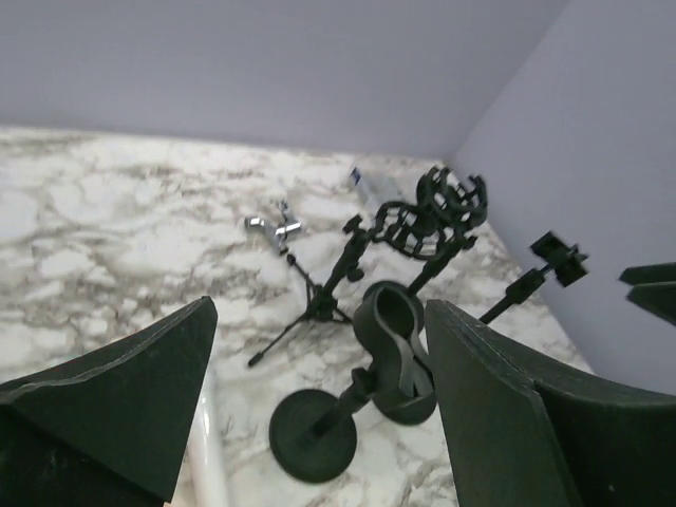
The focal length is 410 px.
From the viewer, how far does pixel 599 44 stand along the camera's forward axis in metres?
0.783

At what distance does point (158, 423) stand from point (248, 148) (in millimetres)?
746

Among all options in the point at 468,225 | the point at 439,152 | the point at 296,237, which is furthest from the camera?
the point at 439,152

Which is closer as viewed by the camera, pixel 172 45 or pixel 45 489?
pixel 45 489

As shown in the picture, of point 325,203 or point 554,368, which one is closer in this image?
point 554,368

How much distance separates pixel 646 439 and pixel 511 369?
0.114 ft

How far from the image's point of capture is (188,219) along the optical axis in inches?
24.73

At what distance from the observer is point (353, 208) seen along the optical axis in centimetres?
80.5

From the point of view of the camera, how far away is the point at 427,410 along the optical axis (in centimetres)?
58.1

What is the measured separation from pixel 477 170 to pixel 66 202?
879mm

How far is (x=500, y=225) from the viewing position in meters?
0.997

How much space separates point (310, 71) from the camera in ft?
2.380

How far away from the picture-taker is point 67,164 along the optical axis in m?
0.600

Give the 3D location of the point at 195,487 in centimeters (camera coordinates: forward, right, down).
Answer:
(41.6, -14.7, 23.3)

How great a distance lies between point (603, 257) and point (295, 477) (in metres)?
0.711

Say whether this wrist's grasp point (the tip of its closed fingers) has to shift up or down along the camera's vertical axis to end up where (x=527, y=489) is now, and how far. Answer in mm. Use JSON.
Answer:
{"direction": "down", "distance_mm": 24}

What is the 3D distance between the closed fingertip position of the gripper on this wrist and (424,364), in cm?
20.9

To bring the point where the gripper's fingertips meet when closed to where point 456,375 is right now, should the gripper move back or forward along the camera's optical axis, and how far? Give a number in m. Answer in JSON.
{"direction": "back", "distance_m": 0.036}

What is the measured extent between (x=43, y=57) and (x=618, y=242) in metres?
0.989

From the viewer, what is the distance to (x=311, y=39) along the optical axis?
676 mm

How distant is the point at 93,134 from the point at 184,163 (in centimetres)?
14.2

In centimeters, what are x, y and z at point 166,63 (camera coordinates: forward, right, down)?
(62.1, -26.4, -29.5)

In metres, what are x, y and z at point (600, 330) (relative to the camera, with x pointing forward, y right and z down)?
(0.819, 0.519, 0.143)

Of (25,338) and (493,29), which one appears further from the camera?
(493,29)

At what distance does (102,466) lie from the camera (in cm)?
7.8

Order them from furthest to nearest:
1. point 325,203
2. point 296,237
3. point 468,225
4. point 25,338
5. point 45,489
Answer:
point 325,203 > point 296,237 > point 468,225 > point 25,338 > point 45,489

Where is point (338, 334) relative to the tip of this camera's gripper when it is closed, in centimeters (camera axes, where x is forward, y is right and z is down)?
(45.9, 0.3, 9.2)
